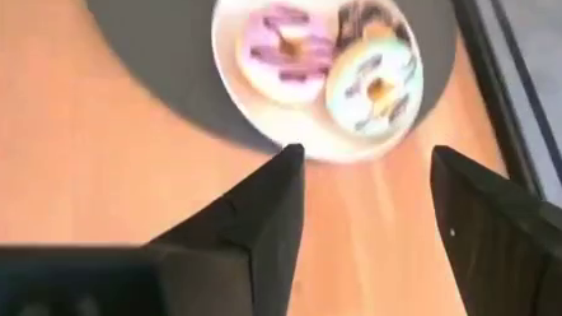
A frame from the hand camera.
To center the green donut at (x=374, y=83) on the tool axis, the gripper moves 0.019 metres to the right and 0.045 metres down.
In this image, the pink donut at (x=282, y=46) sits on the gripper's left.
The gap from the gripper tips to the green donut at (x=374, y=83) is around 0.223 metres.
